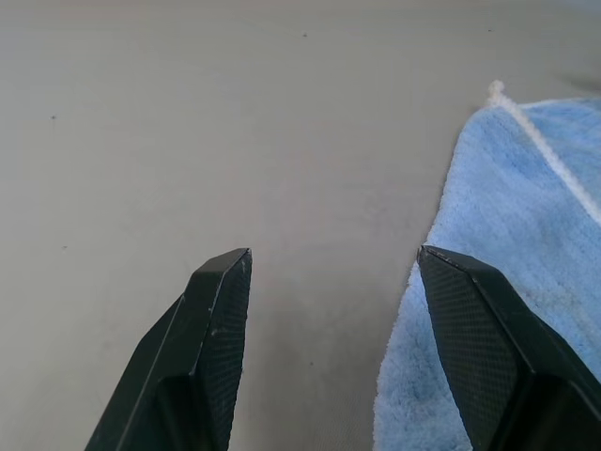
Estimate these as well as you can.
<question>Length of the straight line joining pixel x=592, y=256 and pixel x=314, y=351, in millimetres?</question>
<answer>150 millimetres</answer>
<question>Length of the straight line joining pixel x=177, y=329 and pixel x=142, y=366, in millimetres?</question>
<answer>8 millimetres</answer>
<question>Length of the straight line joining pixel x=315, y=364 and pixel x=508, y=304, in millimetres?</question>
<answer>96 millimetres</answer>
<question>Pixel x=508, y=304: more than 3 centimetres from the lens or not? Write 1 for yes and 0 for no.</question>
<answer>1</answer>
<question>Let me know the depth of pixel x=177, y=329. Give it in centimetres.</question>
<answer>6.6 centimetres</answer>
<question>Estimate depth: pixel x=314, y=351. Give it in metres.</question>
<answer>0.152 metres</answer>
